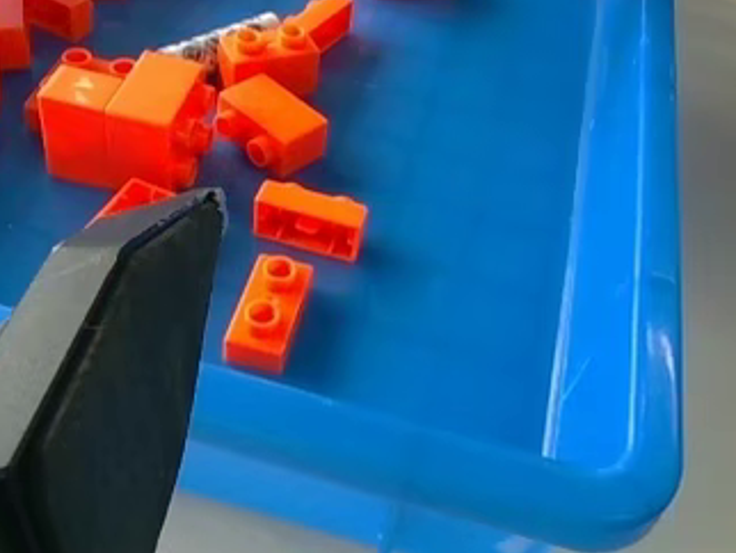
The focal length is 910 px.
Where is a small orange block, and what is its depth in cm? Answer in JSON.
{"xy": [270, 309], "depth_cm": 22.3}
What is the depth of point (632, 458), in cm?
16.0
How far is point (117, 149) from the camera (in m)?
0.25
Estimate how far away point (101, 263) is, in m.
0.08
